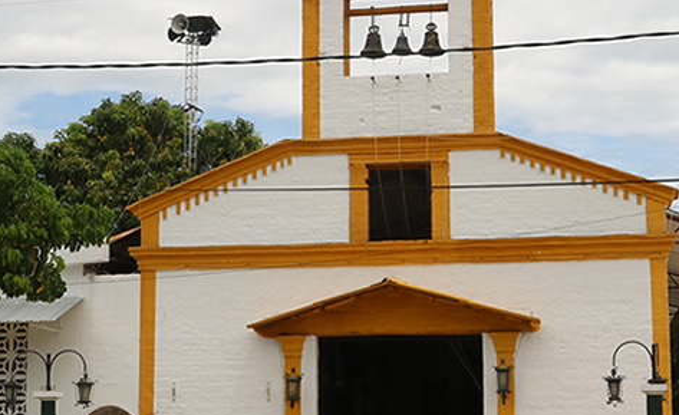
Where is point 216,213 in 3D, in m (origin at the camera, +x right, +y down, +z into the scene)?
(-2.04, 0.10, 21.41)

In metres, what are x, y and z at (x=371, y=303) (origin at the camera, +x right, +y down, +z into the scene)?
(0.50, 1.52, 20.22)

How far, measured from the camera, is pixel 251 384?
20707mm

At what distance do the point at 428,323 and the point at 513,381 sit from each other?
5.20 feet

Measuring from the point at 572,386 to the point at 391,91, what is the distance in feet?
18.4

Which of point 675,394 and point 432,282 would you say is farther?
point 675,394

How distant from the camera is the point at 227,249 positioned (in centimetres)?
2116

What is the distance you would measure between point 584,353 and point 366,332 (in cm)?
342

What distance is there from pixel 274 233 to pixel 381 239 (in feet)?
10.5

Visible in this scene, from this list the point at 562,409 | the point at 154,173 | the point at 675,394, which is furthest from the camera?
the point at 154,173

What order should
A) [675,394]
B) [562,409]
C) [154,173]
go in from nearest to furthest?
1. [562,409]
2. [675,394]
3. [154,173]

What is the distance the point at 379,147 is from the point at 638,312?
4931 millimetres

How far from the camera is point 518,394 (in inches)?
779

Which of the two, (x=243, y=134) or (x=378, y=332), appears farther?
(x=243, y=134)

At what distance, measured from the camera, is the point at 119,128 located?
1658 inches

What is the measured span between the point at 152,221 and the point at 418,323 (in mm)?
4937

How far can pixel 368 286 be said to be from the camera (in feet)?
66.3

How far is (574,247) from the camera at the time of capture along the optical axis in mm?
20021

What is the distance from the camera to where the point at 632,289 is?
1976cm

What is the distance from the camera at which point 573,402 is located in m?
19.6

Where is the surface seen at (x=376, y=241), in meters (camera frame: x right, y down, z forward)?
(0.62, 0.57, 21.10)

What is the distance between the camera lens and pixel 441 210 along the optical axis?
20698 mm
